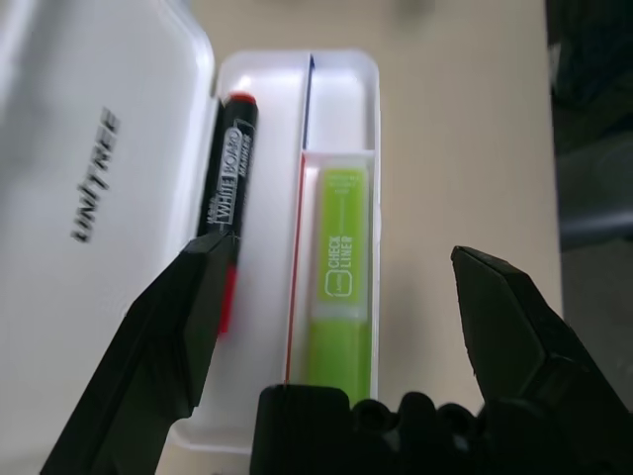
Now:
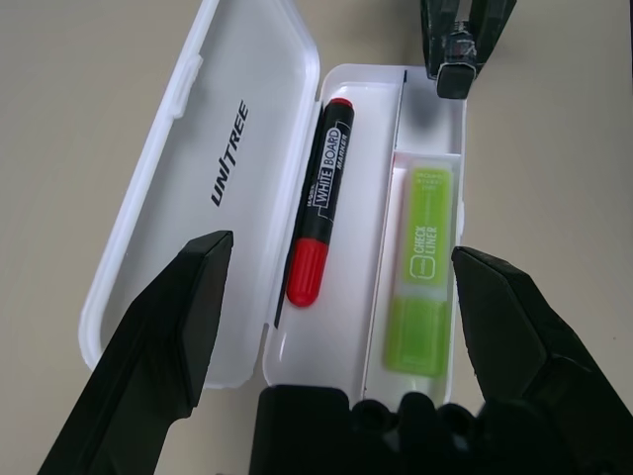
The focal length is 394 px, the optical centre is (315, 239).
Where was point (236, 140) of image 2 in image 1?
[104, 158]
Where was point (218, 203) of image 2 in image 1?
[84, 240]
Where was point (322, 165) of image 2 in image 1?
[222, 174]
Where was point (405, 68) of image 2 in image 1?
[309, 54]
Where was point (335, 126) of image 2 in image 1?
[235, 126]
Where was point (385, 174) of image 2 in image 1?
[294, 179]
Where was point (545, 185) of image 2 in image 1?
[465, 178]
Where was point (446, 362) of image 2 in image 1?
[370, 388]
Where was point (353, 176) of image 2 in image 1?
[260, 183]
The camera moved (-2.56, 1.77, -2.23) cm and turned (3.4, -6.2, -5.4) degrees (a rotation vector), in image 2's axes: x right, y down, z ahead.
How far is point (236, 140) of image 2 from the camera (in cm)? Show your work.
Same point in image 1: (104, 158)
Lens distortion: small
With the camera's turn undone = (104, 158) rotated by (-3.4, 6.2, 5.4) degrees = (165, 169)
Parallax in x = 165 - 236 = -71 px
Pixels from centre = 165 - 315 = -150 px
Depth = (focal length · move right - pixels from centre · move ahead) / parallax = (394 · (-2.56) - (-150) · (-2.23)) / (-71) = (-1008.64 - 334.5) / (-71) = -1343.14 / (-71) = 18.9 cm
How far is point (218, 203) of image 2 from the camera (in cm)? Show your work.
Same point in image 1: (84, 240)
Lens distortion: small
With the camera's turn undone = (84, 240) rotated by (-3.4, 6.2, 5.4) degrees = (138, 244)
Parallax in x = 138 - 218 = -80 px
Pixels from centre = 138 - 315 = -177 px
Depth = (focal length · move right - pixels from centre · move ahead) / parallax = (394 · (-2.56) - (-177) · (-2.23)) / (-80) = (-1008.64 - 394.71) / (-80) = -1403.35 / (-80) = 17.5 cm
